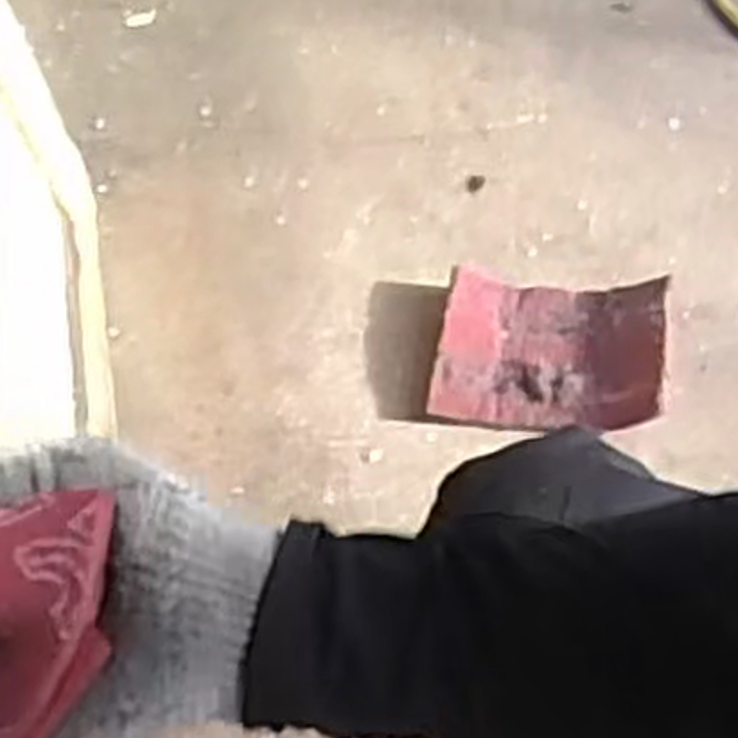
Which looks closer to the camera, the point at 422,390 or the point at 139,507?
the point at 139,507

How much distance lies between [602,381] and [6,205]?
1.753 ft

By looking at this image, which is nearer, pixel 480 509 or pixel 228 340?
pixel 480 509

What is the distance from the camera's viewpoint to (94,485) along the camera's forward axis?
42.7cm

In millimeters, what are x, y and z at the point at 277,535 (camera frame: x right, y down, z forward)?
(-29, 55, 436)

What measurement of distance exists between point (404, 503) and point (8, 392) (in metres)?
0.343

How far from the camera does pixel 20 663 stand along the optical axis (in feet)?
1.279

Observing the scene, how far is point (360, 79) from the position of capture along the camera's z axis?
4.402 feet

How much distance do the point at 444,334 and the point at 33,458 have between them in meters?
0.730

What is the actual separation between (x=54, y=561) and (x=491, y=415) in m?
0.735

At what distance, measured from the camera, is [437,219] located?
4.049 feet

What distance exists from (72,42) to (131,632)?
43.43 inches

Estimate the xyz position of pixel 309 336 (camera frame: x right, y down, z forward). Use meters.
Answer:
(-0.051, -0.030, 1.188)

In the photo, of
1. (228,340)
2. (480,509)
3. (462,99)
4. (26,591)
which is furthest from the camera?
(462,99)

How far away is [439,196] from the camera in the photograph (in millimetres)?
1251

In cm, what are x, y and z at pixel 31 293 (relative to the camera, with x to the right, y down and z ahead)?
(-28.5, -6.5, 115.7)

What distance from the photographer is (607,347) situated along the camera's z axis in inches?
43.59

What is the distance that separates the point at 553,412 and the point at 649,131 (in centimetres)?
34.1

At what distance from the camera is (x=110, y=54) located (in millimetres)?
1388

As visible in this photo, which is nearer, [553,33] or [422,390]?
[422,390]

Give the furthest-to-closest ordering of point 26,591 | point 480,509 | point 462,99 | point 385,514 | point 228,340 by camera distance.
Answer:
point 462,99 > point 228,340 > point 385,514 > point 480,509 > point 26,591

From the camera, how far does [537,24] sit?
135.2 centimetres

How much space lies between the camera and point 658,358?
3.536ft
